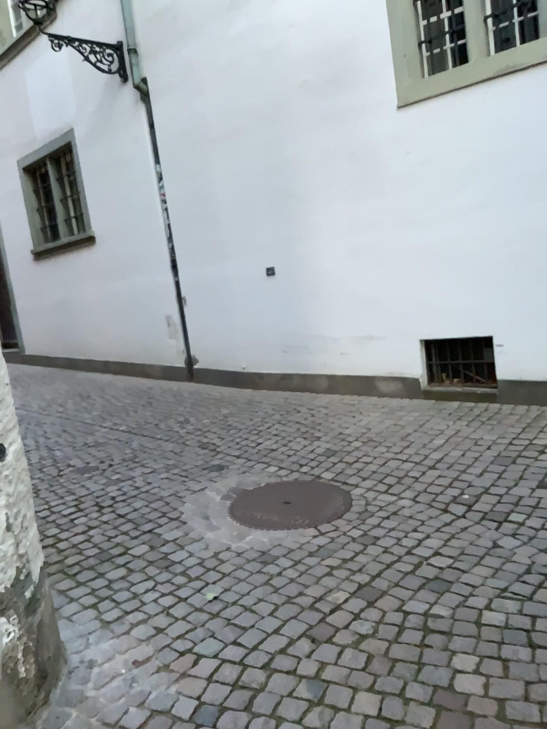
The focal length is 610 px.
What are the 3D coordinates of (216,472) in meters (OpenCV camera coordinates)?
(-0.38, 0.79, 4.16)

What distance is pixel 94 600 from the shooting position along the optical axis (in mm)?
2639

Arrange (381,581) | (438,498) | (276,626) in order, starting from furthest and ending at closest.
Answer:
(438,498) > (381,581) > (276,626)

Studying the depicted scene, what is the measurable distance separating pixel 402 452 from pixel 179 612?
81.8 inches

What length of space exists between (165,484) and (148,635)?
1.69 metres

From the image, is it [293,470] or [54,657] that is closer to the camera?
[54,657]

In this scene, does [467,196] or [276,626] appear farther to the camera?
[467,196]

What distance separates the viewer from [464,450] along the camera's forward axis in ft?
13.0

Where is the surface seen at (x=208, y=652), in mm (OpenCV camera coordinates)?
(-234, 1079, 2221)

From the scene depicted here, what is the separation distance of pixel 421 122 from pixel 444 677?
3.99 m

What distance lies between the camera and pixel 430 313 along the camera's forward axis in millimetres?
4961

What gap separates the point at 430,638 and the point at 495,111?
364 cm

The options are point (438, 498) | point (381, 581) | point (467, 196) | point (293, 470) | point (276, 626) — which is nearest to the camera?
point (276, 626)

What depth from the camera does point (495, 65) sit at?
14.0 feet

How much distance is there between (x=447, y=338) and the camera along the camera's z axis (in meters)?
4.87

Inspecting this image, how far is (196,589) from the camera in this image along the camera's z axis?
266 cm

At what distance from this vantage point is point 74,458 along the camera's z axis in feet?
15.5

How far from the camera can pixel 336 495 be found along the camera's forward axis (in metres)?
3.61

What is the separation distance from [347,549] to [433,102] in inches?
135

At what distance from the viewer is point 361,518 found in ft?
10.7

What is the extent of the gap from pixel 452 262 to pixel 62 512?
3328 mm

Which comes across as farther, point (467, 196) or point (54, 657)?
point (467, 196)

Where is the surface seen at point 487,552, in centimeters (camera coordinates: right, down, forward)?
(96, 87, 271)
